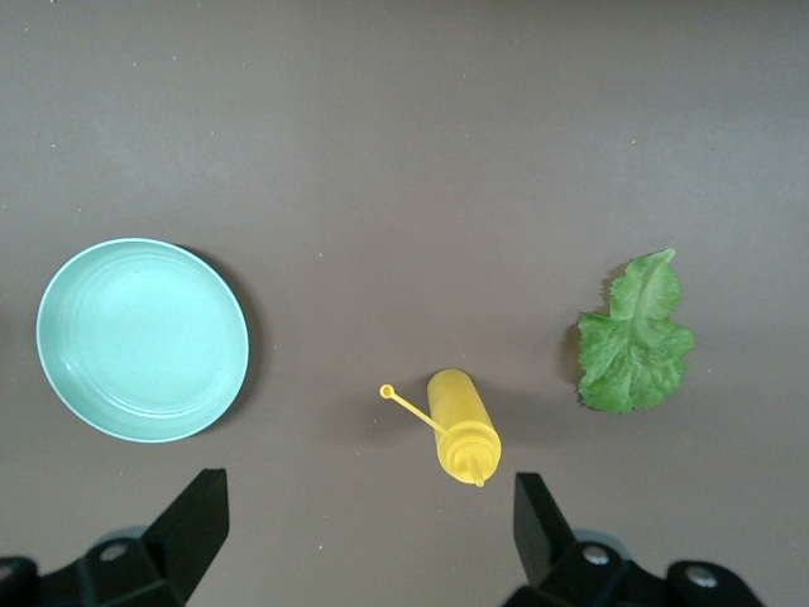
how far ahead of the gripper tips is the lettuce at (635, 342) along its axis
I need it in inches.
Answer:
12.3
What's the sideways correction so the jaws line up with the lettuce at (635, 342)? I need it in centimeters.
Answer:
right by 23.6
